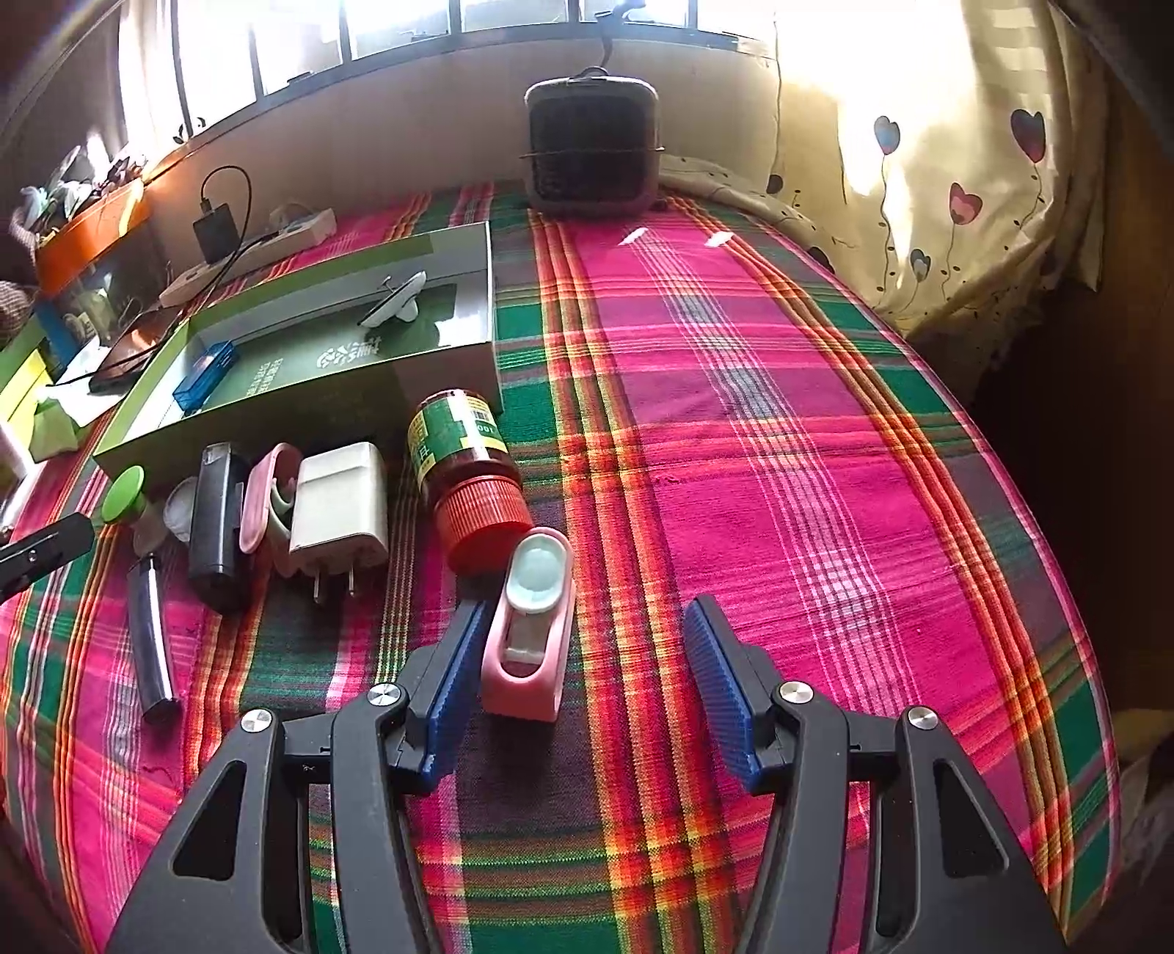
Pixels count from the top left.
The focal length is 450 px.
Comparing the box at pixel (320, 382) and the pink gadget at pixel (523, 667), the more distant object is the box.
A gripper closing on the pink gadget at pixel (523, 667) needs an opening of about 2 centimetres.
